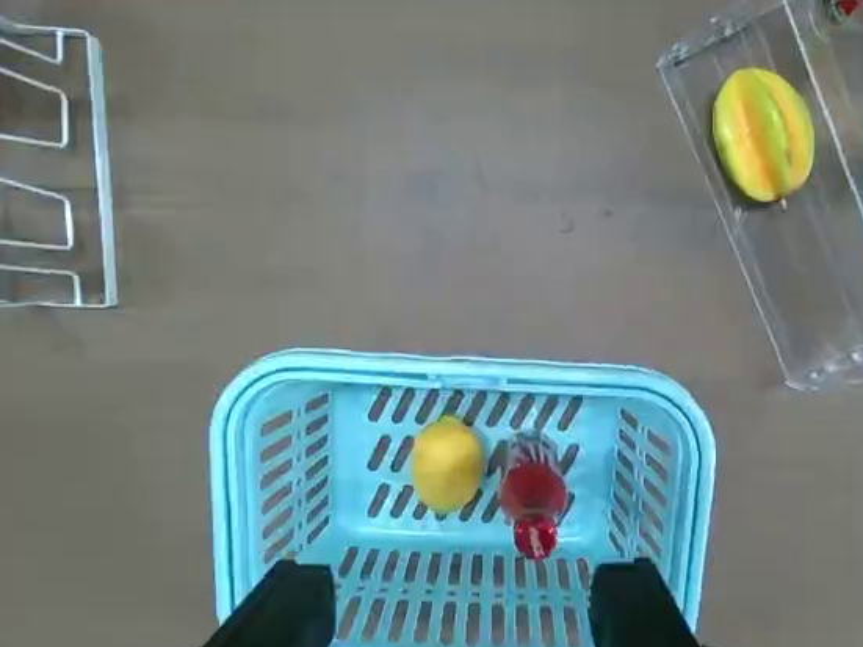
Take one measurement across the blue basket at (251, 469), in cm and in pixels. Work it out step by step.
Real size ≈ 32.1 cm
Edges: (211, 515), (706, 541)
Size in pixels = √((706 - 211)² + (541 - 515)²) = 496 px
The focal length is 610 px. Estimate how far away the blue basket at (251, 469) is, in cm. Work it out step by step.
Distance from the camera = focal length × real size / size in pixels = 610 × 32.1 / 496 = 39.5 cm
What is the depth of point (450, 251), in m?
0.535
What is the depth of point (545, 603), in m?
0.494
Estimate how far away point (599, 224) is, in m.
0.531
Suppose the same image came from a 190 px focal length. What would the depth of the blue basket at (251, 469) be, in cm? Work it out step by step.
Distance from the camera = focal length × real size / size in pixels = 190 × 32.1 / 496 = 12.3 cm
